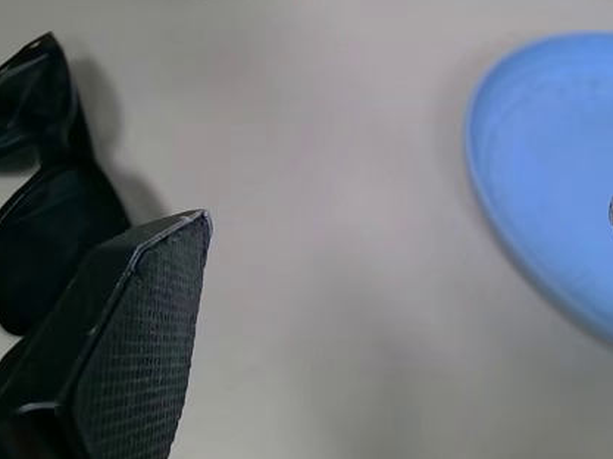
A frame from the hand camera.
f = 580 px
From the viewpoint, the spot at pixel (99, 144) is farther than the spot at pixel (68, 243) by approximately 4.9cm.
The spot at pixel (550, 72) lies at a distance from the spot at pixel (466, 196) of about 10.3cm.
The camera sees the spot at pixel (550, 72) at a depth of 30.0cm.
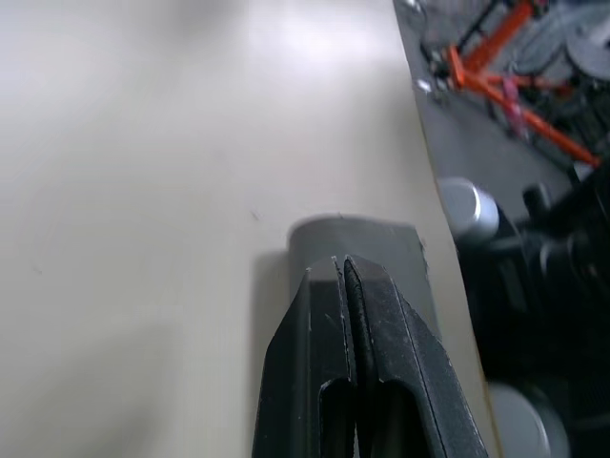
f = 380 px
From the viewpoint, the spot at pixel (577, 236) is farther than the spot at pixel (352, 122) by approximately 7.0cm.
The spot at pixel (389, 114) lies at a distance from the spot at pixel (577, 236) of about 19.9cm.
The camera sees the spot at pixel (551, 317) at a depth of 31.7cm.
